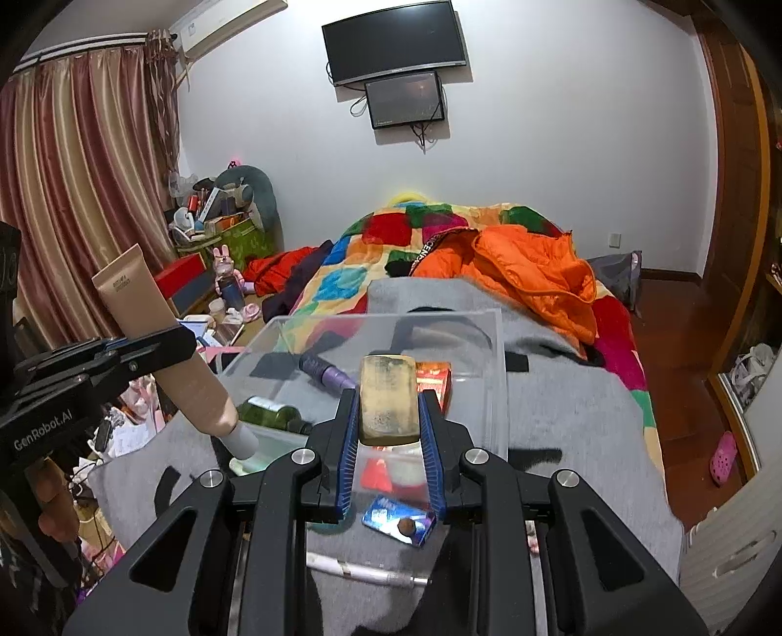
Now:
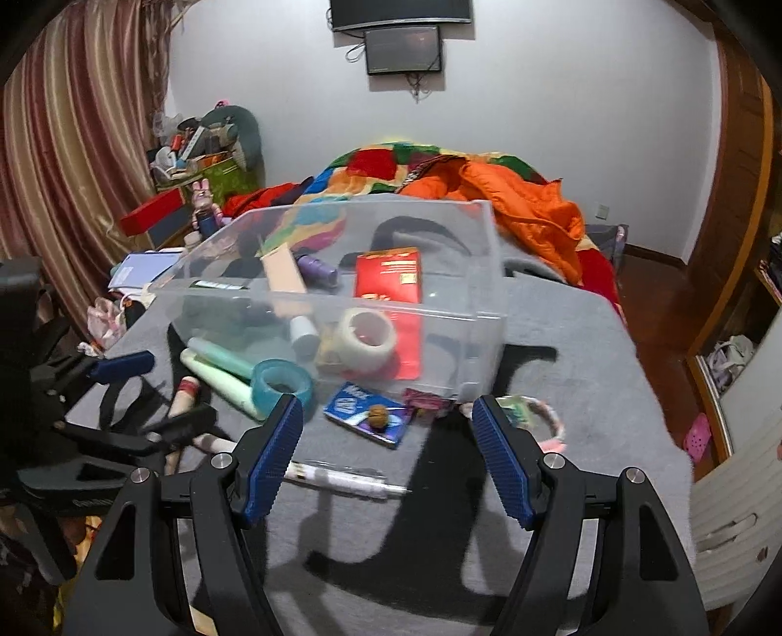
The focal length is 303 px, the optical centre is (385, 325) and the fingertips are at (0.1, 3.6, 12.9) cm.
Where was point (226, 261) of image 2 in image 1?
[255, 356]
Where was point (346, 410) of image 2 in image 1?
[380, 519]
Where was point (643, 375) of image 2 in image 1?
[645, 452]
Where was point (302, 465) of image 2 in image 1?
[346, 565]
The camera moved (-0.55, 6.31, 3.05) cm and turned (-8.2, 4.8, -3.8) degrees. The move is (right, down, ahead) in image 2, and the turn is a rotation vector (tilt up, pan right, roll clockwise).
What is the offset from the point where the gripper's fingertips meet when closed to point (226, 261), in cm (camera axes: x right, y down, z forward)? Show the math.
Same point in image 1: (255, 356)
Lens distortion: too large to triangulate
Depth by eye ≈ 27.7 cm
Right of the camera ≈ -16.4 cm
Down from the camera ≈ -6.6 cm
From the fingertips = (right, down, depth) − fingertips = (-16.4, -6.6, 27.7) − (0.1, 3.6, 12.9) = (-16.5, -10.2, 14.8) cm
Is that point where the fingertips would close? no
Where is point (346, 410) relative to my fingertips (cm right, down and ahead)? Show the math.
Same point in image 1: (380, 519)
Lens distortion: too large to triangulate
Depth by eye ≈ 17.7 cm
Right of the camera = (x − centre x) × depth ÷ focal length = (346 − 385) × 17.7 ÷ 303 = -2.3 cm
Down from the camera = (y − centre y) × depth ÷ focal length = (410 − 325) × 17.7 ÷ 303 = 5.0 cm
From the fingertips = (right, down, depth) − fingertips = (-2.3, 5.0, 17.7) − (0.1, 3.6, 12.9) = (-2.4, 1.4, 4.8) cm
Is that point where the fingertips would close? no
